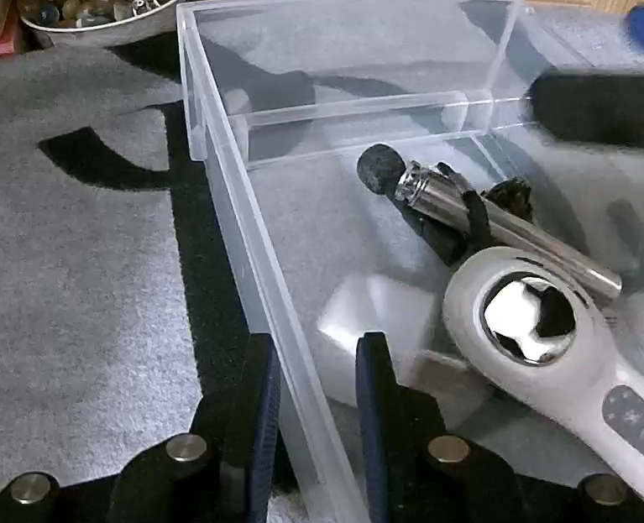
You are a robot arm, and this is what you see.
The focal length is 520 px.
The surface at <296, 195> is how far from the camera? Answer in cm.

around 22.2 cm

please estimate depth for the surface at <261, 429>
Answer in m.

around 0.087 m

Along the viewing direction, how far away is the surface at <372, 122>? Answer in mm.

around 247 mm

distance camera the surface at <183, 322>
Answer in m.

around 0.178 m

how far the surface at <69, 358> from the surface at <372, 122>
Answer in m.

around 0.175 m

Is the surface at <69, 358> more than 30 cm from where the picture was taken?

no

